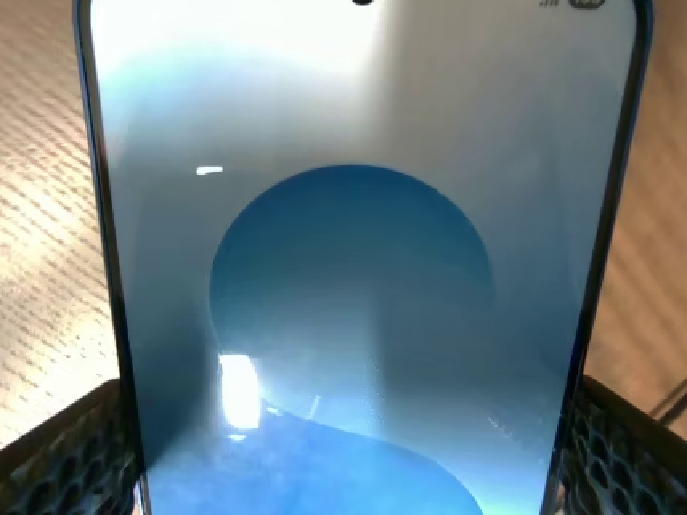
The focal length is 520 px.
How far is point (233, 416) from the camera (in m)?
0.088
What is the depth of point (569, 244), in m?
0.078
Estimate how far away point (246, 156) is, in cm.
7.4
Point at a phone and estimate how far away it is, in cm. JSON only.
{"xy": [360, 103], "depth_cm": 7.2}
